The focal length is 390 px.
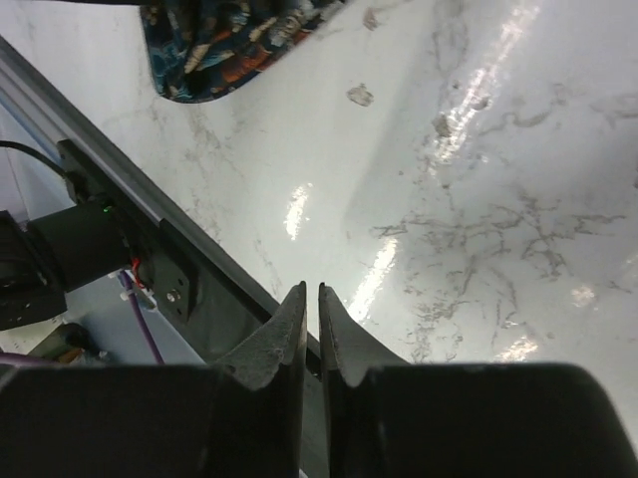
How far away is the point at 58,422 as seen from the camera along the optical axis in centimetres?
3.1

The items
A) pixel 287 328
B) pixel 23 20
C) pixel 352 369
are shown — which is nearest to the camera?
pixel 352 369

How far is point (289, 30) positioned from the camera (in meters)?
0.140

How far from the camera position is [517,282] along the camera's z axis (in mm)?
134

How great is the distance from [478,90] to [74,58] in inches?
11.75

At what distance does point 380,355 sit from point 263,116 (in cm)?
13.5

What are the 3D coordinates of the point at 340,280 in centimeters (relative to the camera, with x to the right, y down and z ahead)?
(1.2, 2.0, 19.4)

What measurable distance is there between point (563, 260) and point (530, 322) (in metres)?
0.028

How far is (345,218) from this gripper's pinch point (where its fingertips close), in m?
0.043

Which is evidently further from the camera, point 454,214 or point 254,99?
point 254,99

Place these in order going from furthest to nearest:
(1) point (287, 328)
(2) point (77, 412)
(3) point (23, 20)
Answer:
(3) point (23, 20), (1) point (287, 328), (2) point (77, 412)

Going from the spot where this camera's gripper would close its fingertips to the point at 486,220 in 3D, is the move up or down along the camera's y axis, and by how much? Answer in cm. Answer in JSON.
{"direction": "up", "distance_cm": 2.7}

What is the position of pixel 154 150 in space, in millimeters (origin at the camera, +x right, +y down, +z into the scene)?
(-111, -61, 265)

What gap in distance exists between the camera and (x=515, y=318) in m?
0.141

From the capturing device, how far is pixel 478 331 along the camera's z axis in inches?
6.03

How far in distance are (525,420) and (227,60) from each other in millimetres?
165

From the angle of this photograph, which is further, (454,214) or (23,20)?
(23,20)

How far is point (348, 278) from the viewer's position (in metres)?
0.191

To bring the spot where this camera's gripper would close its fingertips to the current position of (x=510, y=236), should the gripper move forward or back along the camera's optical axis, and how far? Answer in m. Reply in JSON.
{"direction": "back", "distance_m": 0.020}

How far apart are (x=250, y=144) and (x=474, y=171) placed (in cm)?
11.2

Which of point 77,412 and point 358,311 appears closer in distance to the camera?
point 77,412

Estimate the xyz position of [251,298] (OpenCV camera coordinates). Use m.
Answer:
(-0.044, 0.039, 0.263)

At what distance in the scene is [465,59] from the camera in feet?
0.381

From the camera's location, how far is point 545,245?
0.404 ft

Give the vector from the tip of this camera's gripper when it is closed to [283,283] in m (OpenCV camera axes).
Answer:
(-0.018, 0.005, 0.079)

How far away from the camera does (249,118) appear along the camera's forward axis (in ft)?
0.620

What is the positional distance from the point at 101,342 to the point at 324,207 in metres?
0.611
